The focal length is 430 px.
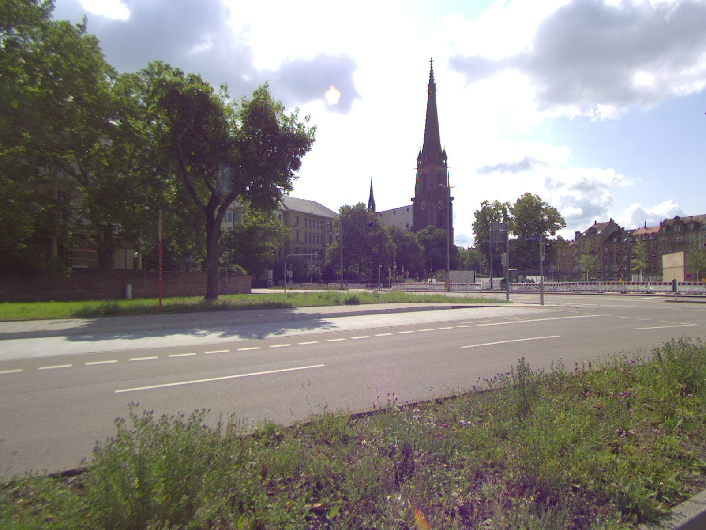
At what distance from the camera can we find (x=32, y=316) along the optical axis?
46.9 ft

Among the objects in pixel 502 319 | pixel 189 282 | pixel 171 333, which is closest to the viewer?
pixel 171 333

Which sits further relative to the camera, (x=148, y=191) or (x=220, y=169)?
(x=148, y=191)

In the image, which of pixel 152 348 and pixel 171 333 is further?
pixel 171 333

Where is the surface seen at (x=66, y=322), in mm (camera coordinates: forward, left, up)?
(12761, 8057, -1567)

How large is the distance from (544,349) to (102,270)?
115ft

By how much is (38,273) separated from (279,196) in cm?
1936

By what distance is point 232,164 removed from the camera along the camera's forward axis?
20.0 m

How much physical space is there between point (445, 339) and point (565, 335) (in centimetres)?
282

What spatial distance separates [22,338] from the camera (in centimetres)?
1134

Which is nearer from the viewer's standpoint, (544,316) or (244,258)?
(544,316)

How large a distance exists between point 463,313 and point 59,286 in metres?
29.4

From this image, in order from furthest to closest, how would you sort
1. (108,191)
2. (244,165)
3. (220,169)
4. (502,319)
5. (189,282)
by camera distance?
(189,282), (108,191), (220,169), (244,165), (502,319)

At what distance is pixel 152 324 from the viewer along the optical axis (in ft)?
43.4

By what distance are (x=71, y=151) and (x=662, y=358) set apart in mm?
46060

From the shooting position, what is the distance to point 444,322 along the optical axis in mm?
12669

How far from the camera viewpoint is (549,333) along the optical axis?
31.8 ft

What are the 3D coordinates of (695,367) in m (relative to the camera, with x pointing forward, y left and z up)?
(5.43, -4.50, -1.29)

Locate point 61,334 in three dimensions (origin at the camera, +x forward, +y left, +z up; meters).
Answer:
(11.87, 7.62, -1.75)

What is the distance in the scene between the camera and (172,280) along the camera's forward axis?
40.3 metres

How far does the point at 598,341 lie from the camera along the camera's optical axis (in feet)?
28.2

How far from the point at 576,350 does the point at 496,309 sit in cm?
902

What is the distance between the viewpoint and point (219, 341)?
35.2 feet
